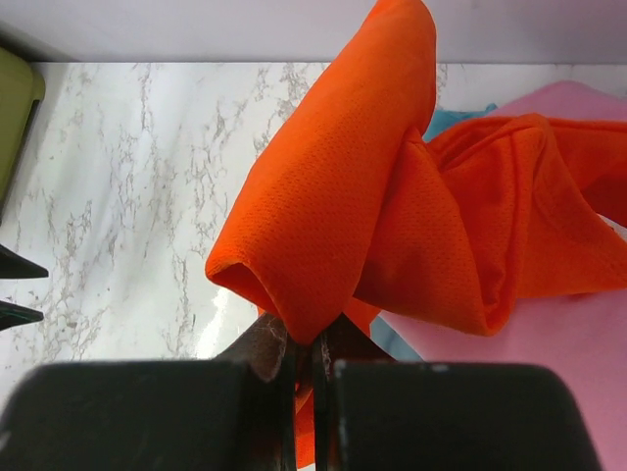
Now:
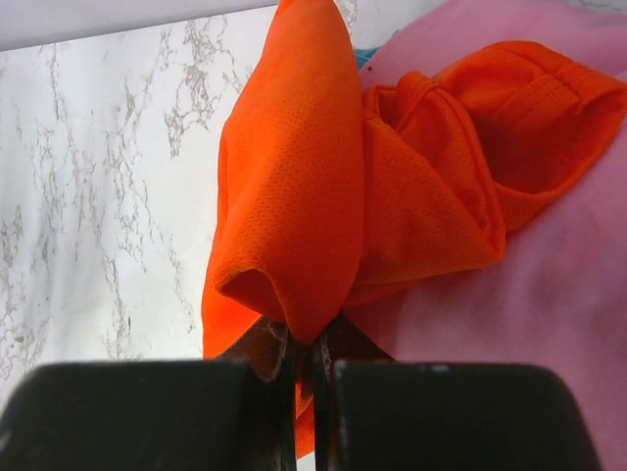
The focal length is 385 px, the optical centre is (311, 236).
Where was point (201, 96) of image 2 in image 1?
hidden
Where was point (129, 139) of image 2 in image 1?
[215, 155]
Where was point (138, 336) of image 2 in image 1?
[202, 333]
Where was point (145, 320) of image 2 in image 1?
[211, 319]
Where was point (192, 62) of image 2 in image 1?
[287, 97]
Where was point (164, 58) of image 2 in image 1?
[259, 90]
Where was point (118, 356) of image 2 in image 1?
[177, 350]
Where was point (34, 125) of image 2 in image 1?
[118, 130]
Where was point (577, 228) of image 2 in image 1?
out of view
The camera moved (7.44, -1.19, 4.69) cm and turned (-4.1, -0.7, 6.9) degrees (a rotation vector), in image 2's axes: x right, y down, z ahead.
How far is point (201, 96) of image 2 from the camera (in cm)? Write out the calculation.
Match in image 1: hidden, so can't triangulate
Estimated depth ≈ 36.9 cm
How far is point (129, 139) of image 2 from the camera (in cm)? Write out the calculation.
Match in image 1: (215, 155)
Lens distortion: small
With the camera's turn undone = (215, 155) rotated by (4.1, 0.7, -6.9) degrees = (208, 138)
Disparity in x = 208 - 129 = 79 px
Pixels from centre = 208 - 311 = -103 px
Depth = (focal length · move right - pixels from centre · move ahead) / disparity = (385 · 7.44 - (-103) · 4.69) / 79 = (2864.4 - (-483.07)) / 79 = 3347.47 / 79 = 42.4 cm
